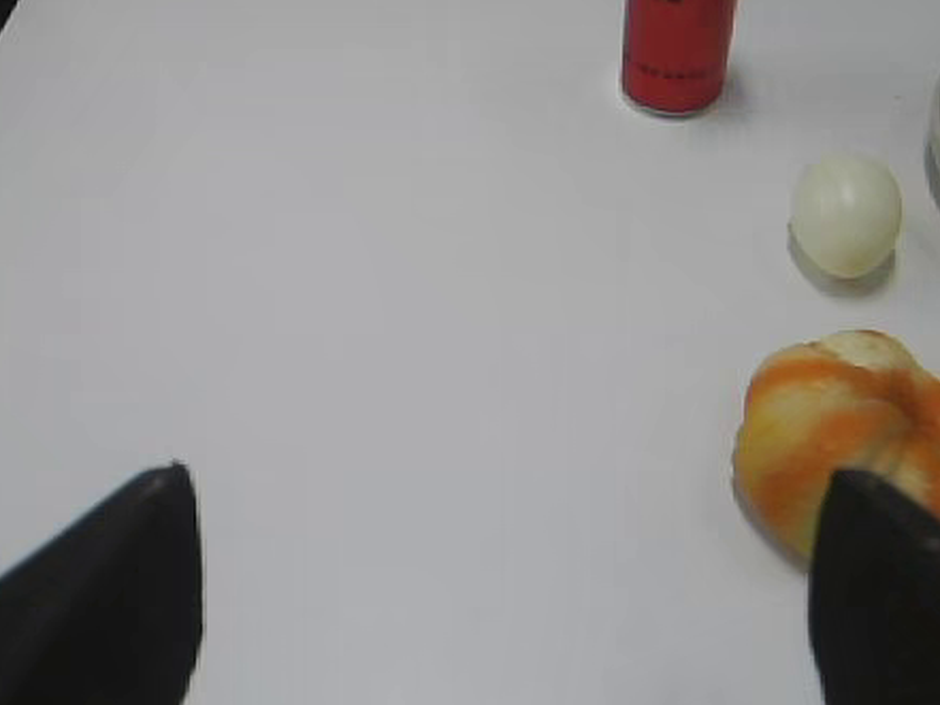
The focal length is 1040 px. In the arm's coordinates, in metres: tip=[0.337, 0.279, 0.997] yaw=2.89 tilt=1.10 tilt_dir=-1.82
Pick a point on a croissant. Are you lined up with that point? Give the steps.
Croissant: pixel (885, 444)
Spot straight below the gripper: below the picture
Gap right in the picture: about 0.134 m
Gap up in the picture: about 0.143 m
Picture right, in the arm's axes = (cos(yaw), sin(yaw)) = (cos(2.89), sin(2.89)) = (-0.969, 0.249)
Picture up, in the arm's axes = (-sin(yaw), cos(yaw)) = (-0.249, -0.969)
Move = gap right * picture right + gap up * picture up = 0.134 * (-0.969, 0.249) + 0.143 * (-0.249, -0.969) = (-0.165, -0.105) m
New position = tip + move = (0.337, 0.279) + (-0.165, -0.105) = (0.172, 0.174) m
Length of the move = sqrt((-0.165)^2 + (-0.105)^2) = 0.196 m
Lined up (within 0.02 m)? 0.196 >= 0.02, so no
